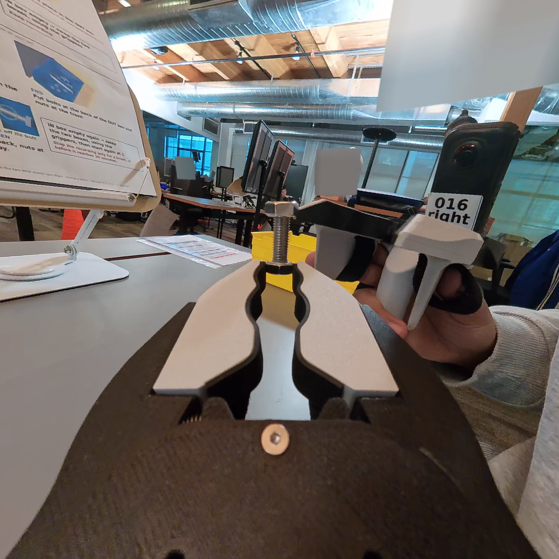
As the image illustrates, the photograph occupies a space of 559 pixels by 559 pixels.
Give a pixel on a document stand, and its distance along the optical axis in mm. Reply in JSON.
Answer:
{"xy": [60, 121], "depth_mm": 306}

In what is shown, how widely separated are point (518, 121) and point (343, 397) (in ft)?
10.361

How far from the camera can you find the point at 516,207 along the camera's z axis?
15.517 feet

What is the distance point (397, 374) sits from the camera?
0.220ft

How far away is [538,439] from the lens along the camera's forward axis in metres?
0.148

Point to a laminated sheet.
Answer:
[196,248]

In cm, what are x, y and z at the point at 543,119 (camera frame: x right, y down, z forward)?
(327.3, -197.8, 290.5)

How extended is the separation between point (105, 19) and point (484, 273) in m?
5.866

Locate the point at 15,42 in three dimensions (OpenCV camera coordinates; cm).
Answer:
(-31.5, -28.2, 28.0)

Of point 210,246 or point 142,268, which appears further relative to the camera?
point 210,246

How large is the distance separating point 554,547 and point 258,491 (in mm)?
188

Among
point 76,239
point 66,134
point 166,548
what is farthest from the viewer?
point 76,239

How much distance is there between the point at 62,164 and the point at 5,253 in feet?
0.843

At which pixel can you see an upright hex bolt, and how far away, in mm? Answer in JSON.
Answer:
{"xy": [280, 239], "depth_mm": 133}

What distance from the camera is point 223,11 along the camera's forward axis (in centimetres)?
241.8

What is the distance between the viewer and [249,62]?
15.311 feet

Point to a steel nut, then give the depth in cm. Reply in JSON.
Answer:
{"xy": [279, 265], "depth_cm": 13.3}

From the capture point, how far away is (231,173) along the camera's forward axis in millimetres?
3615

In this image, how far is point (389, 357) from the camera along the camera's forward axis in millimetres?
72

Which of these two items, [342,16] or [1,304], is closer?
[1,304]

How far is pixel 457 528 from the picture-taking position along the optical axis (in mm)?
39

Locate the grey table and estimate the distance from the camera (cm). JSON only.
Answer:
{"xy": [90, 317], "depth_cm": 29.4}
